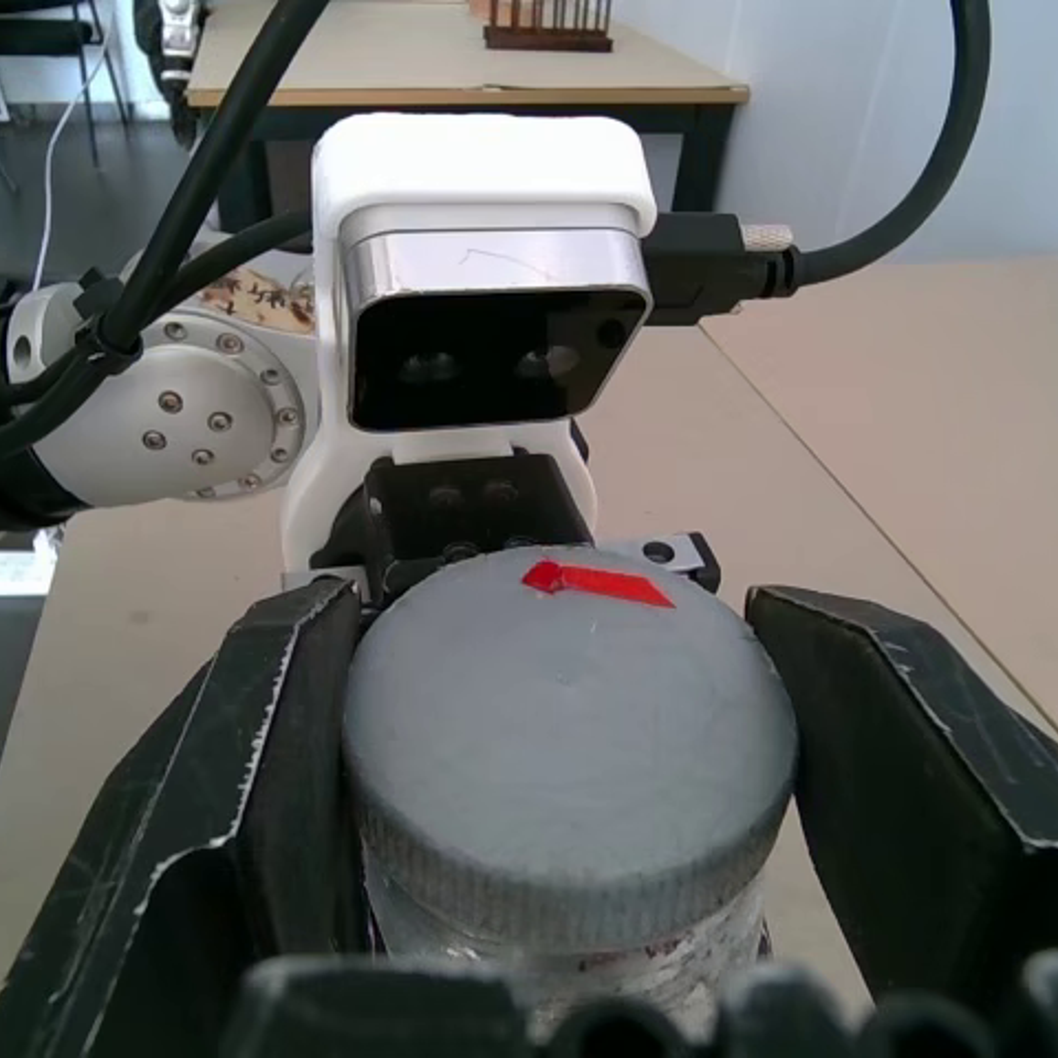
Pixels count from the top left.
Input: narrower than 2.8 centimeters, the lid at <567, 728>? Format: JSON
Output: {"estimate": false}
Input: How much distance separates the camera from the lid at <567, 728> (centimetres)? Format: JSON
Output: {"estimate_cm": 8.4}
